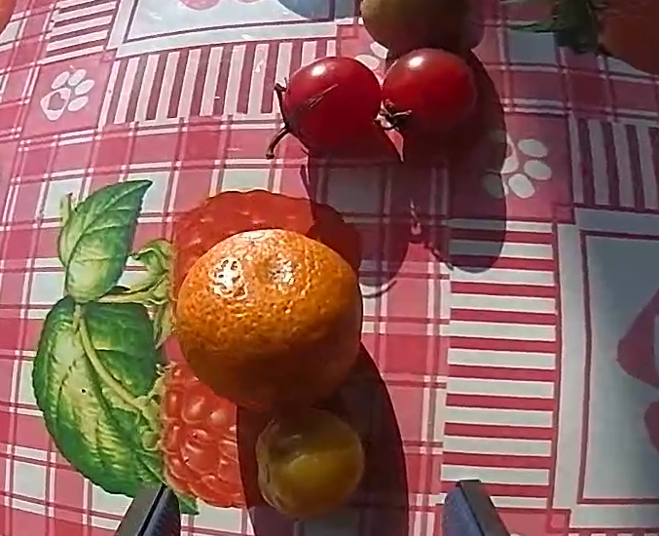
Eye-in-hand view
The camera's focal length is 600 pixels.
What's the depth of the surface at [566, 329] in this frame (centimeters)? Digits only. 12.6
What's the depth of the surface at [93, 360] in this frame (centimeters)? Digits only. 14.2
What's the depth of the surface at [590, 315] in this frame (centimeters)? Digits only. 12.6
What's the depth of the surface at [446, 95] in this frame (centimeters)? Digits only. 12.8
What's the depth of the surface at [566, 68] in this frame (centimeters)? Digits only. 14.3
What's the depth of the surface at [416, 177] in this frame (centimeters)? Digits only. 14.2
